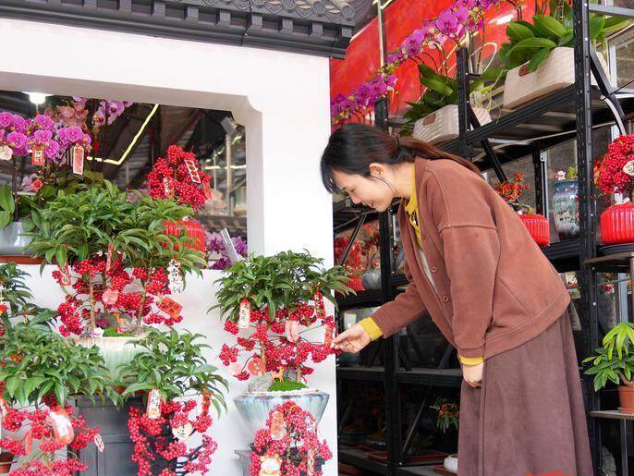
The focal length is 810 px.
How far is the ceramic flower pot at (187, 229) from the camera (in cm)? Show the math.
Edges: (166, 223), (206, 249)
True span ≈ 19.5 cm
Apparent span = √((206 - 166)² + (249 - 223)²) = 48 px
Distance from the camera = focal length · true span / apparent span = 810 · 19.5 / 48 = 329.1 cm
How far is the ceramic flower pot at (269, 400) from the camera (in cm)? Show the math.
Edges: (237, 409), (329, 399)
True span ≈ 35.0 cm
Apparent span = √((329 - 237)² + (409 - 399)²) = 93 px
Distance from the camera = focal length · true span / apparent span = 810 · 35.0 / 93 = 304.8 cm
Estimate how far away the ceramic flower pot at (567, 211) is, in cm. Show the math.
Edges: (565, 178), (565, 237)
True span ≈ 26.7 cm
Apparent span = 237 - 178 = 59 px
Distance from the camera = focal length · true span / apparent span = 810 · 26.7 / 59 = 366.6 cm
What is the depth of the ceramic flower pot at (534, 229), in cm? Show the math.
Edges: (526, 213), (546, 246)
True span ≈ 18.2 cm
Apparent span = √((546 - 526)² + (246 - 213)²) = 39 px
Distance from the camera = focal length · true span / apparent span = 810 · 18.2 / 39 = 378.0 cm
